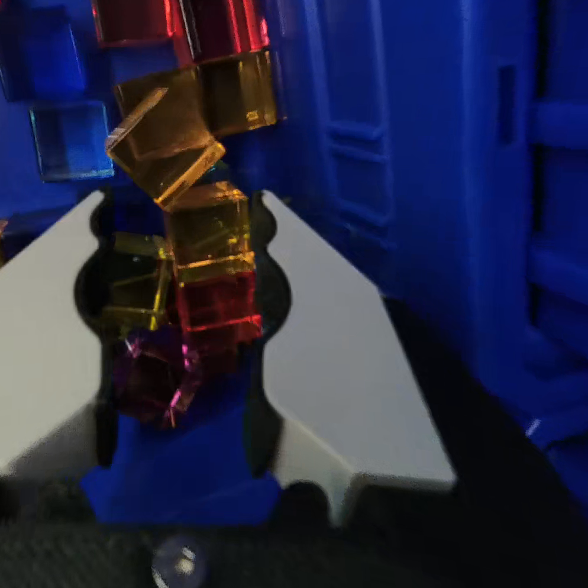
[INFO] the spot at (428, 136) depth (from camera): 10.9 centimeters
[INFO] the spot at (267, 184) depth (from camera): 17.9 centimeters
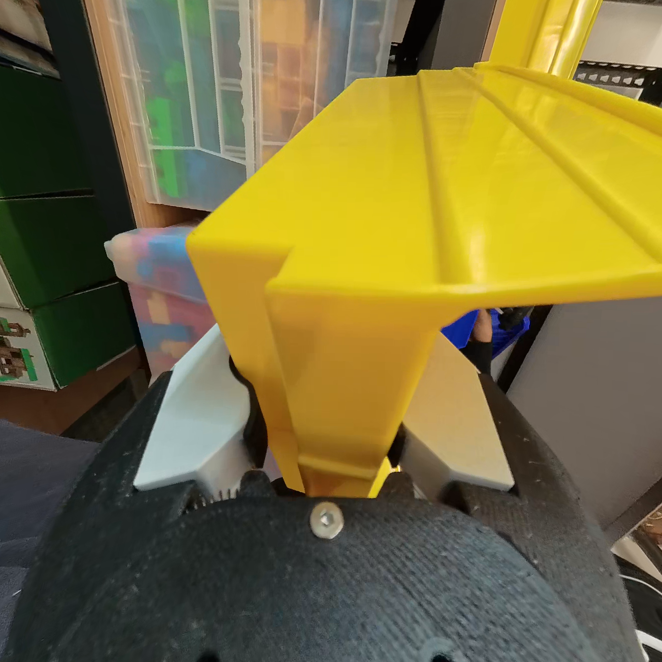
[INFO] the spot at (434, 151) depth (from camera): 8.5 centimeters
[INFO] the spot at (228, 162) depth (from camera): 41.3 centimeters
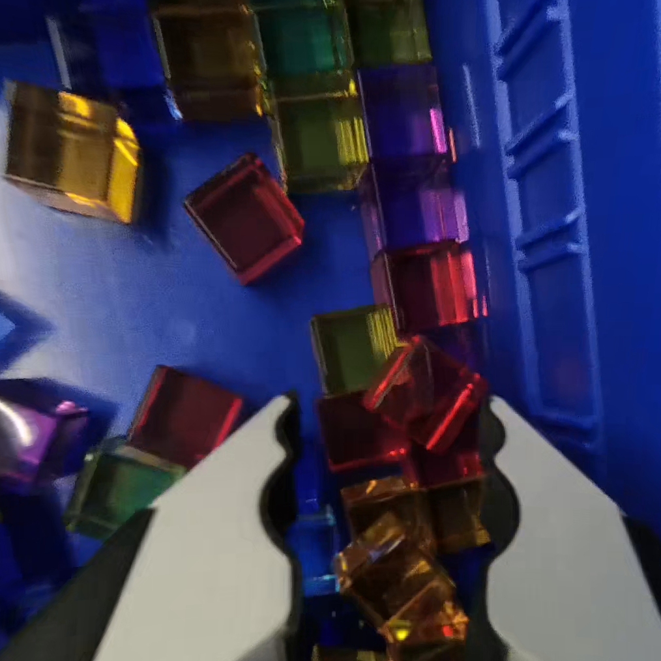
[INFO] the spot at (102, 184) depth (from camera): 16.3 centimeters
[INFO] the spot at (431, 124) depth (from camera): 17.3 centimeters
